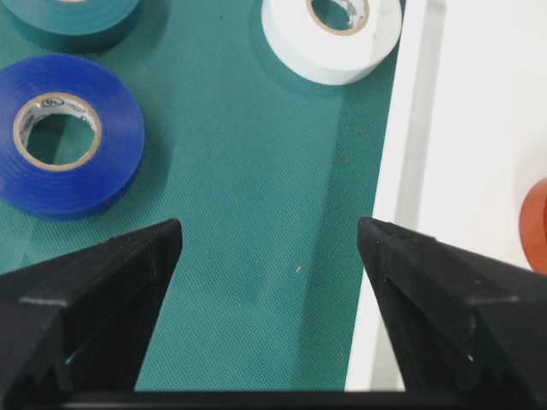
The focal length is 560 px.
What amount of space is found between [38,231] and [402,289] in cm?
18.8

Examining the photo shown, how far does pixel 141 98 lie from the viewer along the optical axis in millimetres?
279

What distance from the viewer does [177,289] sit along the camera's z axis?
262mm

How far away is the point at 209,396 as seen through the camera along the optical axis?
7.8cm

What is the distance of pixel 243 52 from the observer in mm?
298

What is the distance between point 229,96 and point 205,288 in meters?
0.101

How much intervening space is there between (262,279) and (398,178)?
81mm

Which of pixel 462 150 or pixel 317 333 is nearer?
pixel 317 333

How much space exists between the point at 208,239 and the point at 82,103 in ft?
0.281

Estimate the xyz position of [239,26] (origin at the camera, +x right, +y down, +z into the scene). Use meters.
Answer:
(-0.017, -0.101, 0.301)

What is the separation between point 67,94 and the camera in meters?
0.251

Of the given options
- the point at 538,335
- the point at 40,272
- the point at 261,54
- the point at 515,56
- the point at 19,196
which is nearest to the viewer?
the point at 538,335

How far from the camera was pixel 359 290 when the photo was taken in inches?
11.15

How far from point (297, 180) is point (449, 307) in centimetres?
19.8

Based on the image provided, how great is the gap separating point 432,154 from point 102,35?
184mm

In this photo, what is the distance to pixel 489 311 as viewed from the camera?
0.084 m

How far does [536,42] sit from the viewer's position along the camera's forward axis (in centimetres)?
34.6

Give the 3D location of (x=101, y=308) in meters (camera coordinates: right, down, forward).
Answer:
(-0.031, 0.018, 0.102)

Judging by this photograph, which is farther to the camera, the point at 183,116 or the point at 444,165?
the point at 444,165

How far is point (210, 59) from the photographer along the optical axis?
29.3 centimetres

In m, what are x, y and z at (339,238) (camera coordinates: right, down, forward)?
(0.036, 0.014, 0.287)

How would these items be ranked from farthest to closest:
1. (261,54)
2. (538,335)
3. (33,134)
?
(261,54), (33,134), (538,335)

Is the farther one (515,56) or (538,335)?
(515,56)
